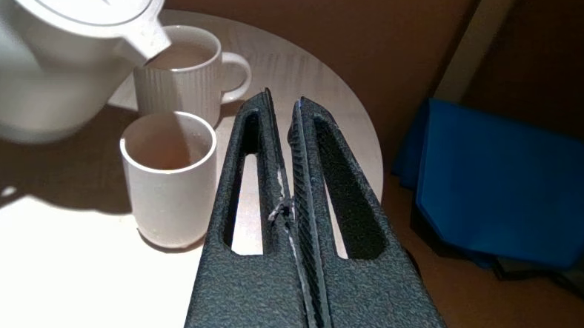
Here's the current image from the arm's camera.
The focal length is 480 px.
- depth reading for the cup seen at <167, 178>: 0.323 meters
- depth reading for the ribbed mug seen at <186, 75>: 0.438 meters
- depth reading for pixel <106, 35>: 0.272 meters
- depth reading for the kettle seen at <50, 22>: 0.253 meters
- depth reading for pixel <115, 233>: 0.403 meters
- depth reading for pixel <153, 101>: 0.463 meters
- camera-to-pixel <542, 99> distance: 0.818 meters
